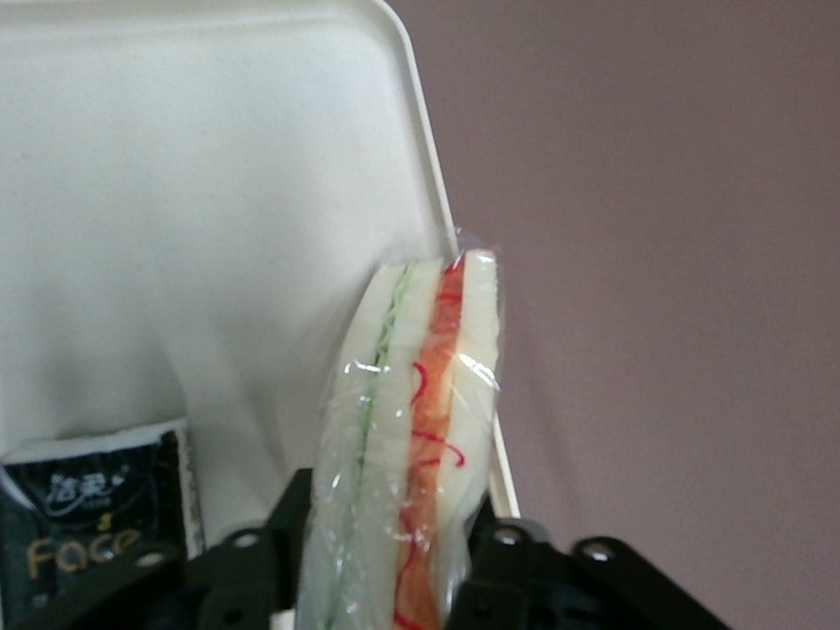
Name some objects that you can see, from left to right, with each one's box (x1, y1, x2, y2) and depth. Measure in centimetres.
- white tray: [0, 0, 453, 542], 20.1 cm
- black tissue packet: [0, 420, 202, 629], 15.7 cm

